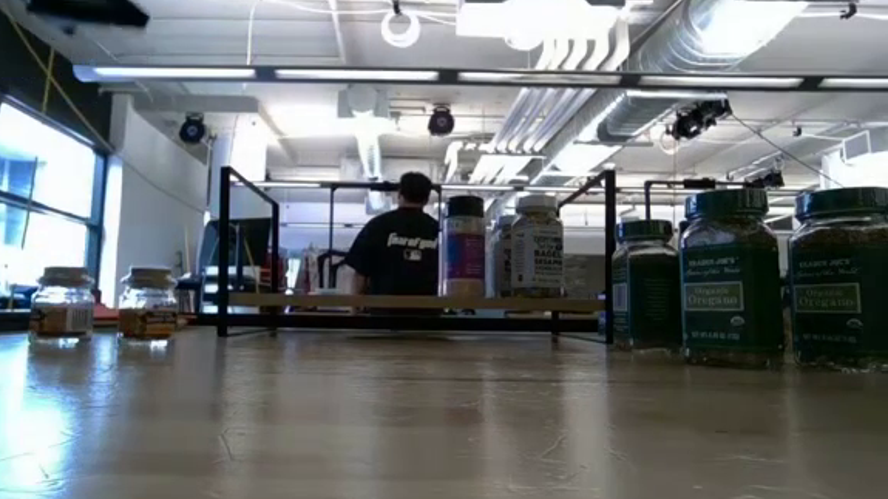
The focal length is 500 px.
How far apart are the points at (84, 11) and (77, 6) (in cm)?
0.5
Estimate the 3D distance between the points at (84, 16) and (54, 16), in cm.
2.6
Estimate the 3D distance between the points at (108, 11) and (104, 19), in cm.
1.0
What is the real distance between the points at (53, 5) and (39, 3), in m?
0.009
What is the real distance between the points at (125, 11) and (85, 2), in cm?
2.6
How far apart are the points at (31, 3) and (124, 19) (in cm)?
6.0
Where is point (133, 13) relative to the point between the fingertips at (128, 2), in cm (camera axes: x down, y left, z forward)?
-0.2, 0.6, 1.7
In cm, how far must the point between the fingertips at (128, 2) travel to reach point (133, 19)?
1.8
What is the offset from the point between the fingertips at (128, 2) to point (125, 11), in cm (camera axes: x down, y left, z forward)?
-0.2, 1.0, 1.6
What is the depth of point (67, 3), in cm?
31.6
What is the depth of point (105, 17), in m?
0.32
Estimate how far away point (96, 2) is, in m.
0.32
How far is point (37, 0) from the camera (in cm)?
31.6
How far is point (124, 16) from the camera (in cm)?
31.5
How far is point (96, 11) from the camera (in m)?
0.32
